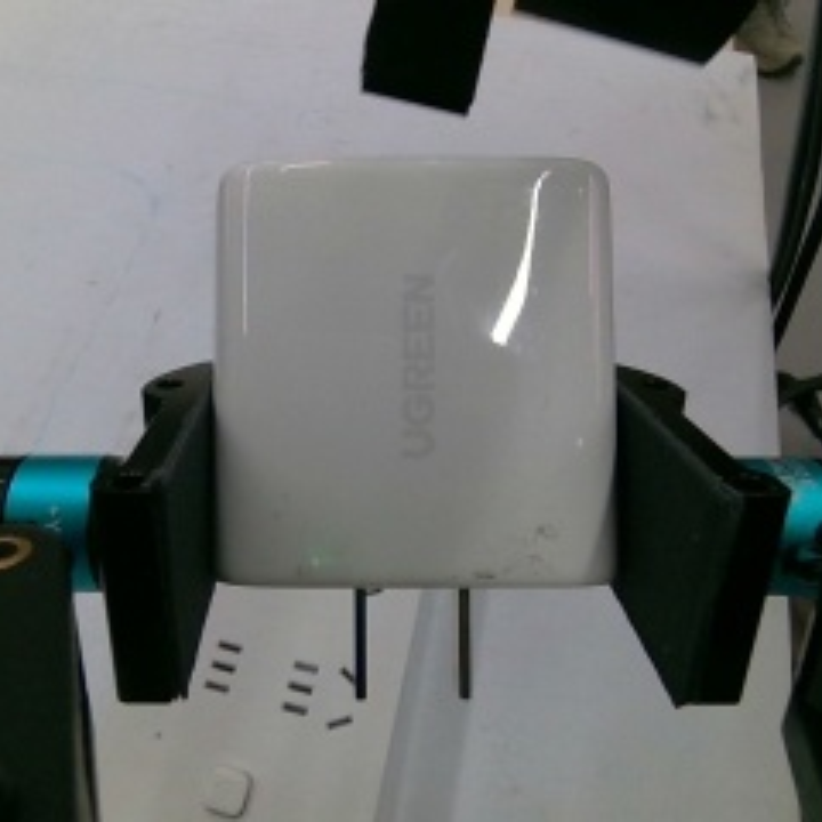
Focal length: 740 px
> How far from the camera would you say the white wall charger located at [416, 385] is?
9.5 cm.
> Estimate the true distance between the white wall charger located at [416, 385] and the white power strip located at [262, 751].
16.4 cm.
> Planning a pinch grasp on the white wall charger located at [416, 385]: how wide is it?
5.1 cm.
> How far from the camera would you say the white power strip located at [262, 751] is?
21.8 cm.
